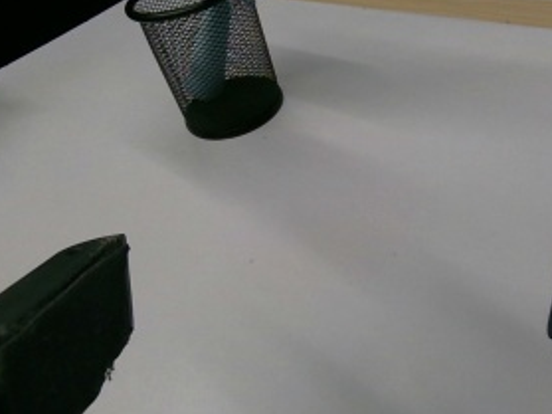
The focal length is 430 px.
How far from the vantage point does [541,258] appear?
0.20 meters

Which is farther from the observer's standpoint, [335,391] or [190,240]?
[190,240]

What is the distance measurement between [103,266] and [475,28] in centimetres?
37.1

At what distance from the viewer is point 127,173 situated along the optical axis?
1.105 ft

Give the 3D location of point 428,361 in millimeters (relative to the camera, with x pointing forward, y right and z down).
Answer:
(177, 64, 65)

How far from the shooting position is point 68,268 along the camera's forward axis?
75mm

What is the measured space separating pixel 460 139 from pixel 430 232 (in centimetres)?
7.8

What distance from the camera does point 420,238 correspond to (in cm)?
22.2

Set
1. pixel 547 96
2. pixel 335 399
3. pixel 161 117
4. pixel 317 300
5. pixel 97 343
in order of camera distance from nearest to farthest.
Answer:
pixel 97 343, pixel 335 399, pixel 317 300, pixel 547 96, pixel 161 117

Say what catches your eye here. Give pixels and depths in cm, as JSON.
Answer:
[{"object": "brush", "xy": [206, 42], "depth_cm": 28.8}, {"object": "bare table", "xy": [430, 157], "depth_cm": 26.1}]

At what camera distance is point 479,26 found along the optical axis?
35.2 centimetres

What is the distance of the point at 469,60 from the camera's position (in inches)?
12.68

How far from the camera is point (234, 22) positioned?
28.8 centimetres

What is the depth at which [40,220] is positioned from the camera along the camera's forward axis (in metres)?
0.32

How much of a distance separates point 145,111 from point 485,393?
0.35 metres

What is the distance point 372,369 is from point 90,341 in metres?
0.14

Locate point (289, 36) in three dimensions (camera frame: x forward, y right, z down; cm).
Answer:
(43.0, 1.4, -16.9)

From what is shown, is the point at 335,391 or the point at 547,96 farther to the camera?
the point at 547,96
